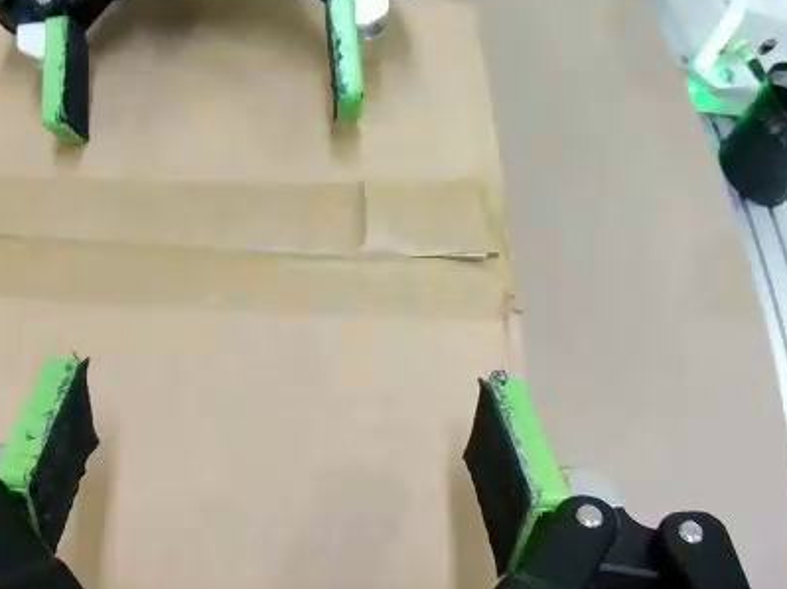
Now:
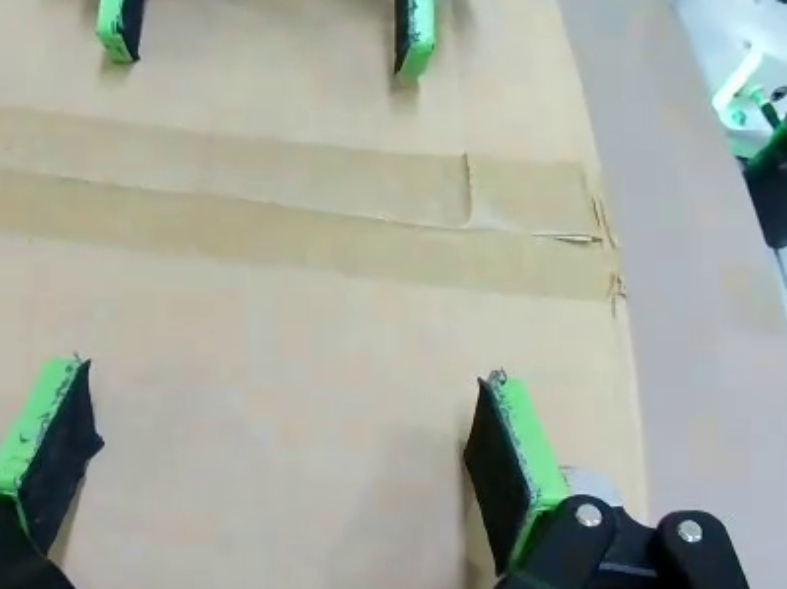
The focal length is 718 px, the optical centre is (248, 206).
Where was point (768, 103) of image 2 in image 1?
[754, 58]
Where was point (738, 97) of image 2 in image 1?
[724, 54]
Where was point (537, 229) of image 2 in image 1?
[426, 265]
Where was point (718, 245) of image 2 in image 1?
[682, 226]
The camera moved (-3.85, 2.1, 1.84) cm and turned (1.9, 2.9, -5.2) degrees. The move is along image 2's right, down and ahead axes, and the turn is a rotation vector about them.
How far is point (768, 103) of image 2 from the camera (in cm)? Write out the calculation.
In image 1: (754, 58)
Lens distortion: too large to triangulate
Depth ≈ 54.7 cm
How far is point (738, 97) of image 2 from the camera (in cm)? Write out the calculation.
In image 1: (724, 54)
Lens distortion: too large to triangulate
Depth ≈ 55.0 cm
